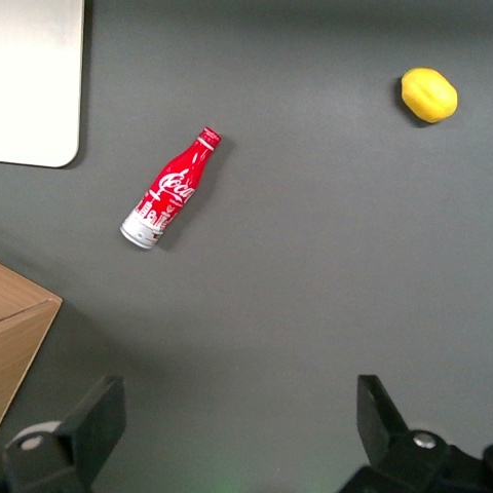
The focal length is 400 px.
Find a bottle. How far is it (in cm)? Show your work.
Pixel: (173, 187)
Edge pixels: (132, 241), (215, 131)
Size in the image = sqrt((215 - 132)**2 + (241 - 131)**2) = 138 px
Actual size ~ 18.7 cm
Distance from the camera = focal length * actual size / size in the image = 400 * 18.7 / 138 = 54.2 cm
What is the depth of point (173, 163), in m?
0.53
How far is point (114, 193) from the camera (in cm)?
57.6
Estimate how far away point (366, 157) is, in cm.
55.5
